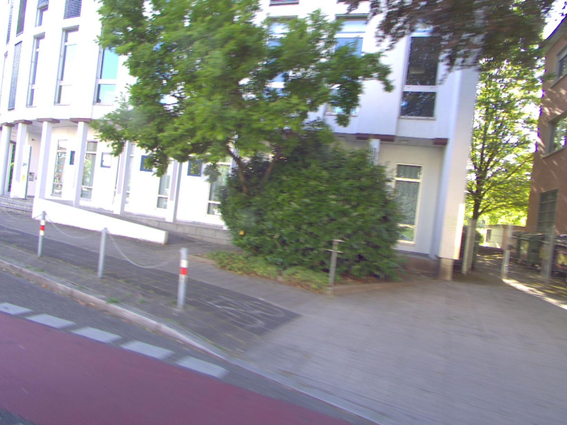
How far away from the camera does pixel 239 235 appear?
859 cm

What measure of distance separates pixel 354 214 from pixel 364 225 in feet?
0.96

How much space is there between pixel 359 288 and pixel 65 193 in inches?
620

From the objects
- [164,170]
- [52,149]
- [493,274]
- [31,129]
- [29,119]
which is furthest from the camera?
[31,129]

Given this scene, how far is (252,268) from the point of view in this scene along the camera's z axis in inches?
308

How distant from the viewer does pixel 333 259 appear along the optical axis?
715cm

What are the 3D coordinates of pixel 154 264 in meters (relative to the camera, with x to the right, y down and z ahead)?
(-2.88, 1.13, 7.85)

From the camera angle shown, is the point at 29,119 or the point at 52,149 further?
the point at 52,149

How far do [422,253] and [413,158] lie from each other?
3187 millimetres

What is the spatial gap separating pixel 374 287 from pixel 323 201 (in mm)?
2215

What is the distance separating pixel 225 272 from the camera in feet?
25.9

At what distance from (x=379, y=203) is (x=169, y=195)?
869 centimetres

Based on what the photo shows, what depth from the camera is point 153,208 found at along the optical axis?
1507 cm

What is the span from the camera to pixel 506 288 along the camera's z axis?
9.31 meters

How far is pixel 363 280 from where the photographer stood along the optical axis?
810cm

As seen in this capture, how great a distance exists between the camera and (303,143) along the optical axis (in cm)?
845

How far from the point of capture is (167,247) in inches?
419

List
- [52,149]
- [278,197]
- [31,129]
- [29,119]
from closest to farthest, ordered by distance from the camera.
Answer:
[278,197]
[29,119]
[52,149]
[31,129]

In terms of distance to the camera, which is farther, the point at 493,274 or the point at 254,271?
the point at 493,274

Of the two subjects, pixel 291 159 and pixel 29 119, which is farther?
pixel 29 119

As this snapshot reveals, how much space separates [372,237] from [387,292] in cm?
121

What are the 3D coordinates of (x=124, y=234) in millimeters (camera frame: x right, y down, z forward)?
(-5198, 694, 11519)

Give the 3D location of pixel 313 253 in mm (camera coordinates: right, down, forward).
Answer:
(629, 846, 7376)
